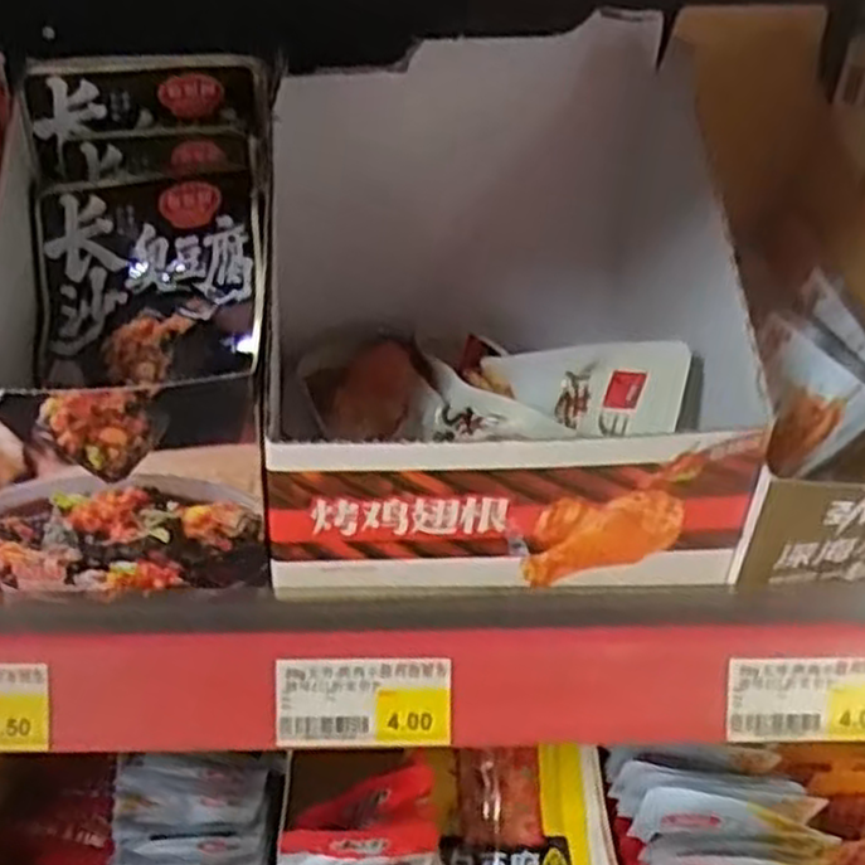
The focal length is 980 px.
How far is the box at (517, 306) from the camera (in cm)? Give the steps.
Edges: (596, 13), (596, 589)
Physical span: about 21.9 cm
Span in the image = 589 - 13 = 576 px
Distance = focal length * physical span / span in the image = 980 * 21.9 / 576 = 37.3 cm
